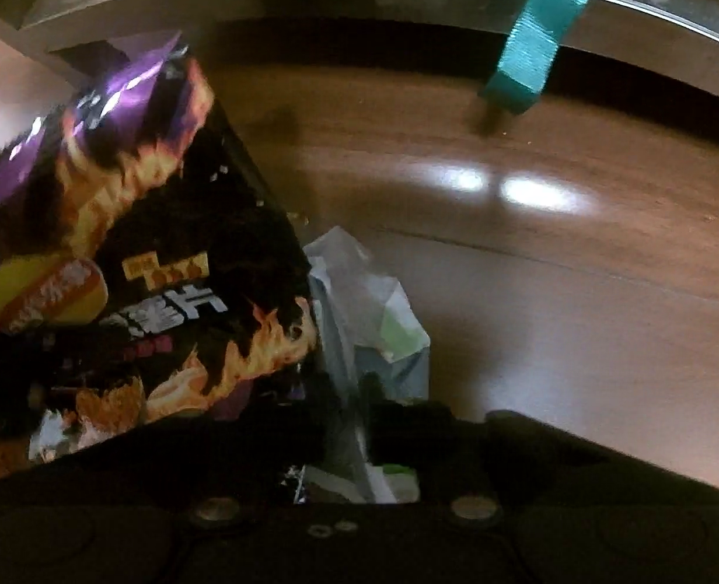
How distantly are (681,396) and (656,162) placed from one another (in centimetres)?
12.4

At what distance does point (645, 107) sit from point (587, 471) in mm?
220

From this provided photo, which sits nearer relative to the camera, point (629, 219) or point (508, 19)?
point (508, 19)

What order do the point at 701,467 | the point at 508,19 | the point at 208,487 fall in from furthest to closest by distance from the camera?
the point at 701,467 > the point at 508,19 > the point at 208,487

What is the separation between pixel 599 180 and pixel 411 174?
0.326 feet

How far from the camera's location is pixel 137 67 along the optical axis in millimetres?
105

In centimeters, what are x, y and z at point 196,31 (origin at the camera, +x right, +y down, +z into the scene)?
(-11.8, -18.8, 25.8)

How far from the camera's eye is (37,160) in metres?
0.106

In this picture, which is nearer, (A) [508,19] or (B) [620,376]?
(A) [508,19]

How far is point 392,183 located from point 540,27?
12.1 cm

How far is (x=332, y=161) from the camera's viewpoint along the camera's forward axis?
0.226 m

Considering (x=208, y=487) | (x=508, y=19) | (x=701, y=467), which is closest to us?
(x=208, y=487)

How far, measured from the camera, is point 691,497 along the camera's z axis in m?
0.050

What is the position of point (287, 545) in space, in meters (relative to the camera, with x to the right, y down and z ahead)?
(-0.009, 0.034, 0.050)

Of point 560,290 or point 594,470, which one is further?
point 560,290

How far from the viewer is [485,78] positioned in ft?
0.694

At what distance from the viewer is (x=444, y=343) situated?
0.205m

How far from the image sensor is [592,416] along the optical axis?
18.5 centimetres

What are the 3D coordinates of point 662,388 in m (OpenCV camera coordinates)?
(0.154, 0.050, 0.178)

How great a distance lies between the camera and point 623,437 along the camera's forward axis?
0.180 metres

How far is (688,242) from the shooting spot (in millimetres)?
180

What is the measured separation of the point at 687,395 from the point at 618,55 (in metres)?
0.168

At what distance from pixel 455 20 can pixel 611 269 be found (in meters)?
0.138
